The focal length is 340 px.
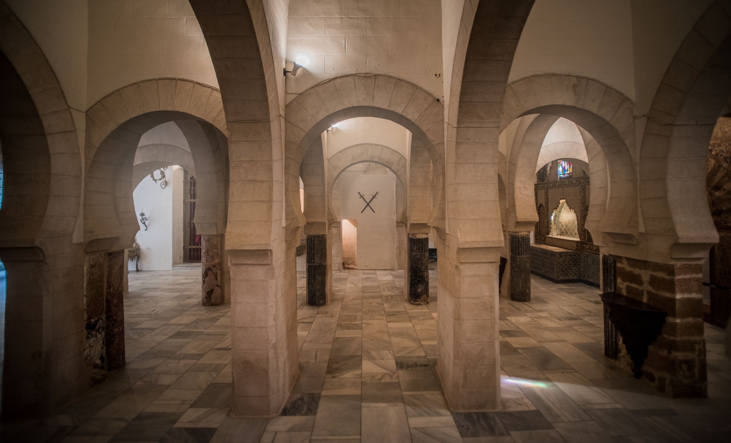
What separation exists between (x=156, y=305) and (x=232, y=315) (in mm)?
6110

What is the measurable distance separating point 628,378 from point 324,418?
4.11m

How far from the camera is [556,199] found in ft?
42.3

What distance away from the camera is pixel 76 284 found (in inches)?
173

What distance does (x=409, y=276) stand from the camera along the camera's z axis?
902 cm

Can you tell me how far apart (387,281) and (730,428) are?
8.80 meters

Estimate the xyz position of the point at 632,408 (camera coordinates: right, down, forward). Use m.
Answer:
(3.08, 2.15, 3.95)

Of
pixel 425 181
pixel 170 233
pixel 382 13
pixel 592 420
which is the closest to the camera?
pixel 592 420

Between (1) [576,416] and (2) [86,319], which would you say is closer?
(1) [576,416]

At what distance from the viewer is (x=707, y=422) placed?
144 inches

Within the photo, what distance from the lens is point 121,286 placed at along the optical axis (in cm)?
526

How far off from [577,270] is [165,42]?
39.5 ft

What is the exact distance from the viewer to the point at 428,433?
356cm

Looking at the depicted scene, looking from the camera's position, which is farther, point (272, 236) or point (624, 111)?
point (624, 111)

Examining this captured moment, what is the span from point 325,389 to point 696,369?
4611 mm

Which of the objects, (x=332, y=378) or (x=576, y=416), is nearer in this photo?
(x=576, y=416)

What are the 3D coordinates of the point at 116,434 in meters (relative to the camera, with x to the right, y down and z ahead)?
(-2.61, 2.23, 3.59)

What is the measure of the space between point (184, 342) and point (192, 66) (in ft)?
15.3

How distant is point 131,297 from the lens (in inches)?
375

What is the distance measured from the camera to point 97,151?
15.0 ft

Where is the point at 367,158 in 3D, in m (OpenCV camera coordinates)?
(0.05, -1.75, 9.58)

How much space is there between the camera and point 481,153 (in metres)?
3.93

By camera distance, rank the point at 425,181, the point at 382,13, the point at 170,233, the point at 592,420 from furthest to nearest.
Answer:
the point at 170,233 → the point at 425,181 → the point at 382,13 → the point at 592,420
